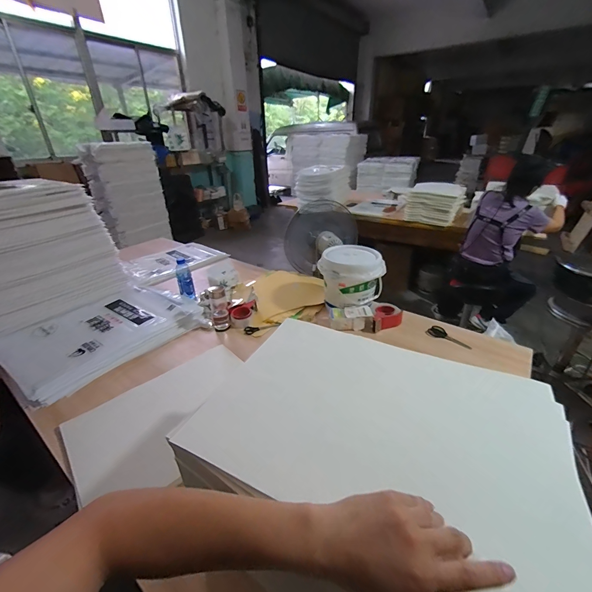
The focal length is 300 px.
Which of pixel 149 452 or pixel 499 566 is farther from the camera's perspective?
pixel 149 452

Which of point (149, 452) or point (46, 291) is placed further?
point (46, 291)

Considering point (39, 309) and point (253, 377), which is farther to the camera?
point (39, 309)

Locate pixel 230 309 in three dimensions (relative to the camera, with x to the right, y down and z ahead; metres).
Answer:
(-0.284, 0.060, 1.297)

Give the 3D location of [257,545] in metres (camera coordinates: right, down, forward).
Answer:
(-0.038, 0.246, 0.294)

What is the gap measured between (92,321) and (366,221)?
7.450ft

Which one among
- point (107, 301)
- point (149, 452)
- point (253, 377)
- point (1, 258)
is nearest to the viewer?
point (253, 377)

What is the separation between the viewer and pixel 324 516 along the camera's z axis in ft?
0.986

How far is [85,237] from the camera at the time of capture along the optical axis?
1287 mm

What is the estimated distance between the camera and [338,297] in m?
1.267

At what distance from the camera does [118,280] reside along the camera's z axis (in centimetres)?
145.1

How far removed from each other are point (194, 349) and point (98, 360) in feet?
1.056

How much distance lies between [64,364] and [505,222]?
2346 mm

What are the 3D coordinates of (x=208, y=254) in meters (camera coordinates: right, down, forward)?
(-0.585, -0.280, 2.005)

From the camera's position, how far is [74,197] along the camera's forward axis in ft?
3.949

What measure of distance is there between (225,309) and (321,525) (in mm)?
1069

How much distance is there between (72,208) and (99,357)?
635mm

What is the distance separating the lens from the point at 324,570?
10.89 inches

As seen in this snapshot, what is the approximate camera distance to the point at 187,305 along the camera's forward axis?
135.5 cm

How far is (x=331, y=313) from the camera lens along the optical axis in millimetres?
1250

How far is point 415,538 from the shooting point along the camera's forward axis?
0.276 meters

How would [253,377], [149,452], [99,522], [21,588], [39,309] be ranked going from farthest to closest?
[39,309], [149,452], [253,377], [99,522], [21,588]

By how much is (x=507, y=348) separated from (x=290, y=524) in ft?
3.756
